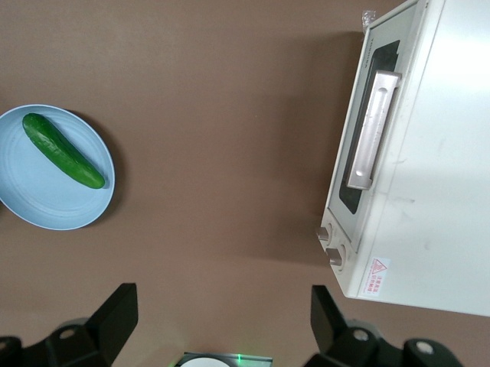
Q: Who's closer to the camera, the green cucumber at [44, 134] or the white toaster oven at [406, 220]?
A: The white toaster oven
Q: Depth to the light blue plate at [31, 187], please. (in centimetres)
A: About 53.7 cm
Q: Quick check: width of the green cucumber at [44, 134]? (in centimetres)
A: About 4.2 cm
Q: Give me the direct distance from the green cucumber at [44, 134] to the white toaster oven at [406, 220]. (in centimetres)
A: About 54.8 cm
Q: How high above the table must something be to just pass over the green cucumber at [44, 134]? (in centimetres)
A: About 4.4 cm
